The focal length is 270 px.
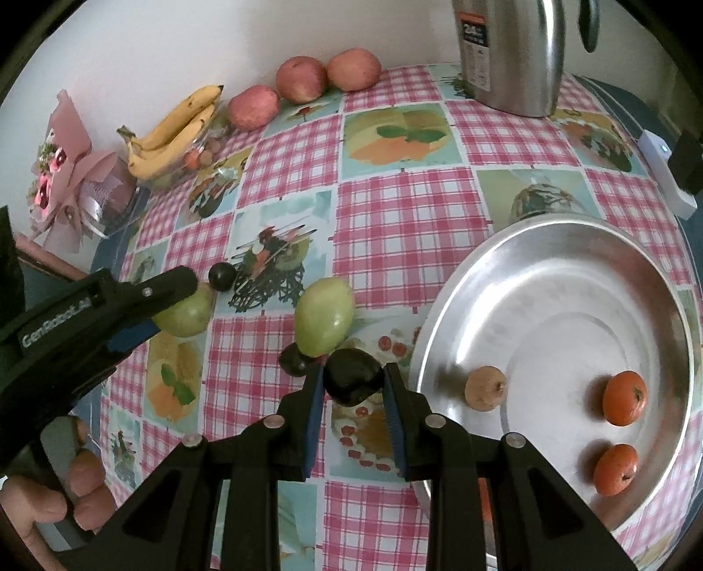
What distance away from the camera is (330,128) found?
0.271 m

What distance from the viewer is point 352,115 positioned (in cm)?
27.0

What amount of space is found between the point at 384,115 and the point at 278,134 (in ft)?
0.476

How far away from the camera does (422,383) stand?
0.451ft

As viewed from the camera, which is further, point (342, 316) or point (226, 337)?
point (226, 337)

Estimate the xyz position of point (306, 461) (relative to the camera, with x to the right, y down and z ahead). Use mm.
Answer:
(-13, 46, 68)

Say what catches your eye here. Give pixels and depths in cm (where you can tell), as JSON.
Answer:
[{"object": "pan", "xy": [659, 281]}, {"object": "dark fruit", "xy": [353, 376], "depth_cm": 11.6}]

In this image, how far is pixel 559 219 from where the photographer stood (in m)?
0.133

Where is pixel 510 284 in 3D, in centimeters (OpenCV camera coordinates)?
(10.8, -1.2, 15.9)

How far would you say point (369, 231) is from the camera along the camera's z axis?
0.211m

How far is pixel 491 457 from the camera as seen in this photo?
0.064m

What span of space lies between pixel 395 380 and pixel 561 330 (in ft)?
0.440

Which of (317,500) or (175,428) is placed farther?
(175,428)

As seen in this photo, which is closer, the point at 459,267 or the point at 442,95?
the point at 459,267

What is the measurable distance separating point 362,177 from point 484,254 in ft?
0.467

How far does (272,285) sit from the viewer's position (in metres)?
0.227

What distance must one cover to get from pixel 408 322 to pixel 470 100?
278 mm

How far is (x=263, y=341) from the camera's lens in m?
0.213
